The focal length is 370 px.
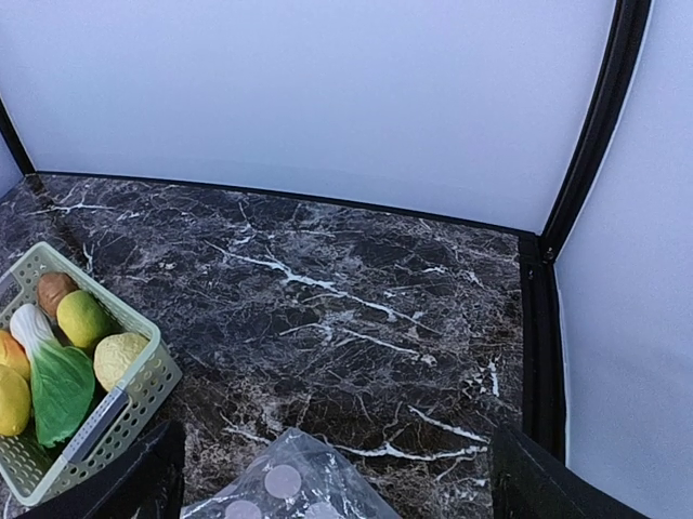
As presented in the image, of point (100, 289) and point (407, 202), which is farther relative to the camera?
point (407, 202)

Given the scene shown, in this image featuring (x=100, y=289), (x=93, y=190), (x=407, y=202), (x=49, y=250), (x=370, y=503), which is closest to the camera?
(x=370, y=503)

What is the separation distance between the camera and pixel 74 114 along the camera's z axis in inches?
22.86

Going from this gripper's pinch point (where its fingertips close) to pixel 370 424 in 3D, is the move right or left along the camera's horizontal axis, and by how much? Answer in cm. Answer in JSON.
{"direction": "right", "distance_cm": 3.1}

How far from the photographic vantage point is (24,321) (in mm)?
335

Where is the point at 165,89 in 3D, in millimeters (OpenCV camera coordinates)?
(-269, -269, 500)

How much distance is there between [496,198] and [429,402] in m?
0.305

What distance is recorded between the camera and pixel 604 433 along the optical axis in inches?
10.29

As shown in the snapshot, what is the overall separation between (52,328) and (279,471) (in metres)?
0.366

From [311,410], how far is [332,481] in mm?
99

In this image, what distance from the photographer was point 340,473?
0.784 ft

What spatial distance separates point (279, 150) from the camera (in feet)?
1.753

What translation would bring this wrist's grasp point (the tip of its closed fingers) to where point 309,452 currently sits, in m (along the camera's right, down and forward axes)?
(-0.020, 0.089, 0.154)

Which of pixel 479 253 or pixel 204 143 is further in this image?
pixel 204 143

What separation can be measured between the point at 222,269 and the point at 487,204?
1.229 ft

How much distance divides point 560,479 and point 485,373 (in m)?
0.310

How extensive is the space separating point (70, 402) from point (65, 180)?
24.48 inches

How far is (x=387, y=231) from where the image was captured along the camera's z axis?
0.491 metres

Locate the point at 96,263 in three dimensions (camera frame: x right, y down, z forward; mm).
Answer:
(-357, 4, 475)

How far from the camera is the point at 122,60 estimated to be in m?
0.473

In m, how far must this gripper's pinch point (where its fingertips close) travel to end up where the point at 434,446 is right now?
0.253

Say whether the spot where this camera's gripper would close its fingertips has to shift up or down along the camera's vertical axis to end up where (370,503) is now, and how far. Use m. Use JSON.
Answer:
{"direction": "down", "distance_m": 0.125}

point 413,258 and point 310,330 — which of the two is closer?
point 310,330

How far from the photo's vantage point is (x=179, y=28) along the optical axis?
16.53 inches

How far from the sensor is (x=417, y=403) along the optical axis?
1.080 feet

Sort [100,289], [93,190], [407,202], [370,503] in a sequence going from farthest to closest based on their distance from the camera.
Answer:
[93,190] → [407,202] → [100,289] → [370,503]

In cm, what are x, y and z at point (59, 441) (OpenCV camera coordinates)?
(-23.7, 15.5, 22.9)
